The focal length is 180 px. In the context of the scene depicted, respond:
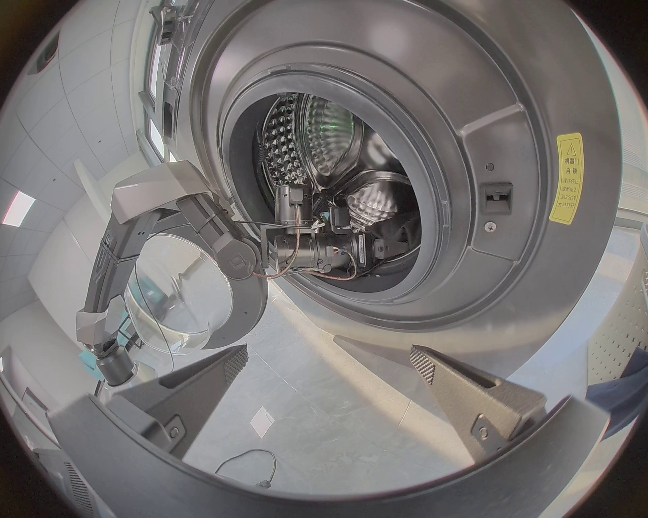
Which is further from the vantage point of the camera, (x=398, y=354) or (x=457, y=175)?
(x=398, y=354)

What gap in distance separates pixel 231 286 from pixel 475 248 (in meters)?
0.43

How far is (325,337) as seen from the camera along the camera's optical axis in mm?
615

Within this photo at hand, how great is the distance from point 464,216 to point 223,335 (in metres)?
0.56

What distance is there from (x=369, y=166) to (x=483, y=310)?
38.6 centimetres

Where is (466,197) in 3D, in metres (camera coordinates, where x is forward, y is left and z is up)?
(0.093, -0.094, 0.040)

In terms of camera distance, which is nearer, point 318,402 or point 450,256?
point 450,256

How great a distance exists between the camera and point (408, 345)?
0.29m

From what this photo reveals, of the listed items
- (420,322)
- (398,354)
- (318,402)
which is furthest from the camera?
(318,402)

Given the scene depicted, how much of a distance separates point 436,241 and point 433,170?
0.192 ft

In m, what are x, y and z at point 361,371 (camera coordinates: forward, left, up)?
(0.461, -0.110, -0.338)

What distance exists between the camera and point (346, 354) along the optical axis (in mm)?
527

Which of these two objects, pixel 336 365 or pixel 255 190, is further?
pixel 336 365

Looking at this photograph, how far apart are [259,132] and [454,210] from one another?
0.27m

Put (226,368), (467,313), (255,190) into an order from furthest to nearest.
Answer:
(255,190) → (467,313) → (226,368)

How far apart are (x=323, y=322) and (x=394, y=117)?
53.7cm

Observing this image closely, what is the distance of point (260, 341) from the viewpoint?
2.462 ft

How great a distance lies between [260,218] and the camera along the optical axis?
32.1 cm

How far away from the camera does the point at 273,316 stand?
2.759ft

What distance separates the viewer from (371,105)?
84mm

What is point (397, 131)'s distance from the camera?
89 mm

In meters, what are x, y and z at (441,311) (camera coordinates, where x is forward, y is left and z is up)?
(0.181, -0.140, -0.063)

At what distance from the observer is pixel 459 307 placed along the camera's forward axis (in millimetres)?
159
